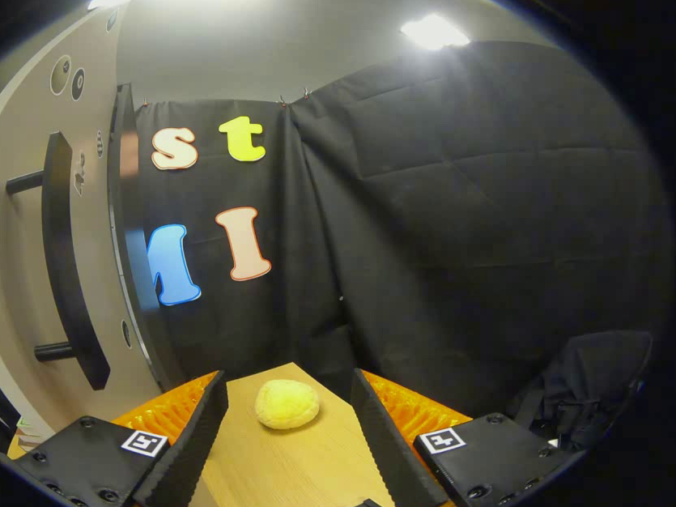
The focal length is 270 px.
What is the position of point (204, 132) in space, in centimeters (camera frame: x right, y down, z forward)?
(-53.5, -60.6, 88.8)

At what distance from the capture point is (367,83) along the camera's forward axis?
85.3 cm

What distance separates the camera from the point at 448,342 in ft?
2.468

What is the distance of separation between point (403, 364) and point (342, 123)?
3.448 feet

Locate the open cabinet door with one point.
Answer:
(10, 239)

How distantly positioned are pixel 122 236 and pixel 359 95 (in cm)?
101.0

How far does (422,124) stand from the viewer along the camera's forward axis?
748mm

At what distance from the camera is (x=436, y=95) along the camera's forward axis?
69.9 centimetres

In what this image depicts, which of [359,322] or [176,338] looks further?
[359,322]

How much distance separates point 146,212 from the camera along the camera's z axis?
2.271 ft

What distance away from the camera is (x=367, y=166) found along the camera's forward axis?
874 mm

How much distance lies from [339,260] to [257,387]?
0.570m

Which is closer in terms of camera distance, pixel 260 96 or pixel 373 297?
pixel 373 297

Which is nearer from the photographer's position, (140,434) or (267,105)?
(140,434)

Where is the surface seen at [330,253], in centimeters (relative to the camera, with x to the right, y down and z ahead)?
(-2.7, -0.2, 99.4)

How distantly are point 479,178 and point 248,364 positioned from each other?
1069 millimetres

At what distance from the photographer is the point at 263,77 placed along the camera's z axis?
1.104 meters

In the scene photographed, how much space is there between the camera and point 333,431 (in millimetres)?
450
